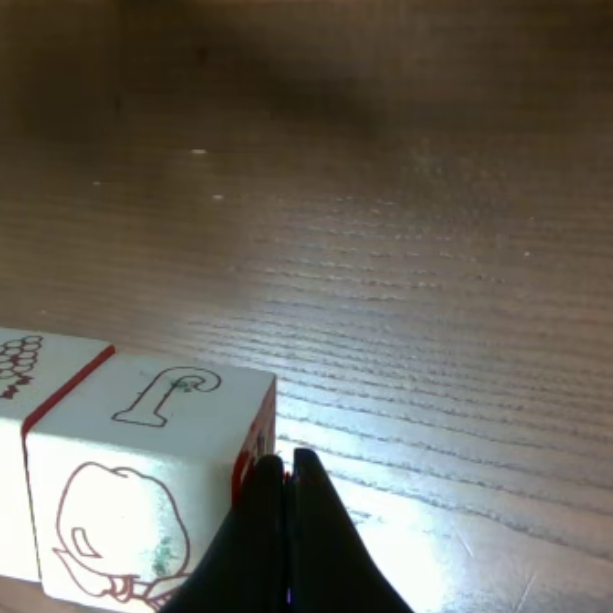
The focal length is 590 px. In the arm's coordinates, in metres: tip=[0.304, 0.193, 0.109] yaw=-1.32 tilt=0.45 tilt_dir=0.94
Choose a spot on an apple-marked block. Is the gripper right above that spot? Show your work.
Apple-marked block: at (148, 444)
Where the gripper would land: (370, 358)
Gap right in the image: about -0.012 m
Gap up in the image: about 0.014 m, ignoring height (the point only appears below the landing spot because of the viewpoint)
Image right, in the arm's axes = (cos(yaw), sin(yaw)) = (cos(-1.32), sin(-1.32)) = (0.248, -0.969)
Image up, in the arm's axes = (-sin(yaw), cos(yaw)) = (0.969, 0.248)
Move = gap right * image right + gap up * image up = -0.012 * (0.248, -0.969) + 0.014 * (0.969, 0.248) = (0.011, 0.015) m
Goal = tip + move = (0.304, 0.193) + (0.011, 0.015) = (0.315, 0.208) m
Distance to move = sqrt(0.011^2 + 0.015^2) = 0.019 m
Lined up (within 0.02 m)? 0.019 < 0.02, so yes
